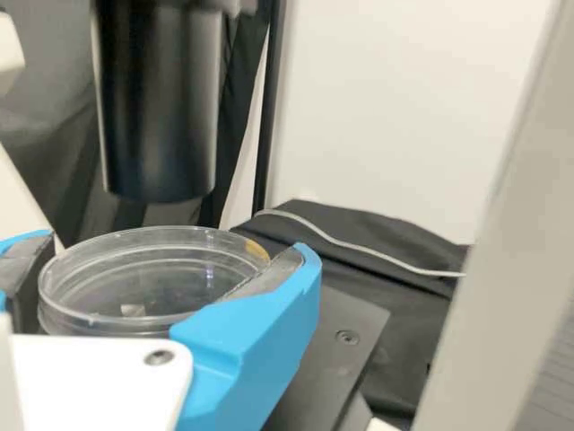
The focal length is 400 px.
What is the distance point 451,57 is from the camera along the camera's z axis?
0.846 metres

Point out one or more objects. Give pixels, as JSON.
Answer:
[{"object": "dish", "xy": [117, 321]}]

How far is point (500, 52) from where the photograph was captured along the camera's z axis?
2.633 feet

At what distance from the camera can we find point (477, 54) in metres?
0.822
